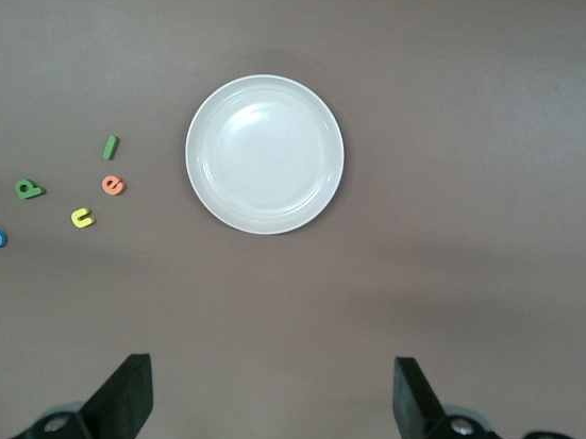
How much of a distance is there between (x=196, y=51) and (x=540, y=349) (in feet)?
2.043

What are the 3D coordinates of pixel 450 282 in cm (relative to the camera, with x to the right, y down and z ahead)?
(21.8, 8.7, 56.3)

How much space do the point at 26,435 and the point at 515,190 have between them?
57.2 centimetres

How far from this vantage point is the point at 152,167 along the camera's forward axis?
0.548 m

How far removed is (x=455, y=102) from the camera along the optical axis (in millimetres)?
518

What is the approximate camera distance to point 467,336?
1.893 feet

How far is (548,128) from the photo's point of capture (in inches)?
20.47

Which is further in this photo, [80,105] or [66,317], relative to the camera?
[66,317]

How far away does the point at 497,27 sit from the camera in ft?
1.637

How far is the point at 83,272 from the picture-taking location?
58.1 cm

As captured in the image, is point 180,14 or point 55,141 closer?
point 180,14

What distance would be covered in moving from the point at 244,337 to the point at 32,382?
1.071 feet

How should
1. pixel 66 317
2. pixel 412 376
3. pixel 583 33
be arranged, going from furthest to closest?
pixel 66 317, pixel 583 33, pixel 412 376

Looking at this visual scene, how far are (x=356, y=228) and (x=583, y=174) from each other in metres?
0.308

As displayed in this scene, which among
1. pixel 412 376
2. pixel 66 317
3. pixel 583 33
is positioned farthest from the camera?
pixel 66 317

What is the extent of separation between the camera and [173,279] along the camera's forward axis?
0.578m

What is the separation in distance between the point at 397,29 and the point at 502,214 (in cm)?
27.8

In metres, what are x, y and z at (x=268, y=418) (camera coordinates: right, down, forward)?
(-0.036, 0.296, 0.613)

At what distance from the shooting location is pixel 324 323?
0.581m

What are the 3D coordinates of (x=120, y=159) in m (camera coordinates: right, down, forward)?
(-0.228, -0.079, 0.548)

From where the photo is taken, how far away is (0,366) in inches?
24.16

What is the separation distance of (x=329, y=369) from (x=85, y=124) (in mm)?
472

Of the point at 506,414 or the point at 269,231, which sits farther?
the point at 506,414
